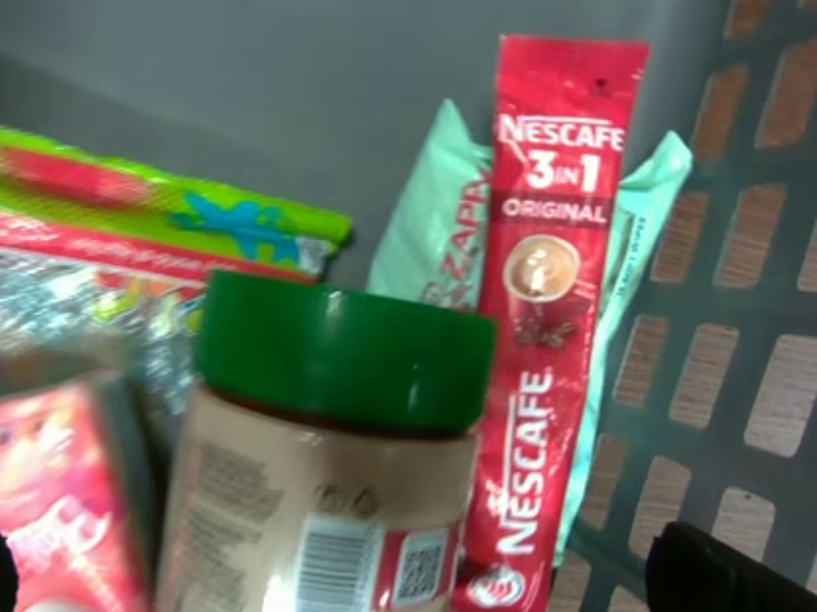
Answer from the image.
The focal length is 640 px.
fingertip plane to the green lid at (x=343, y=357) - 0.03 m
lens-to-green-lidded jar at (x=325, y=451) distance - 0.12 m
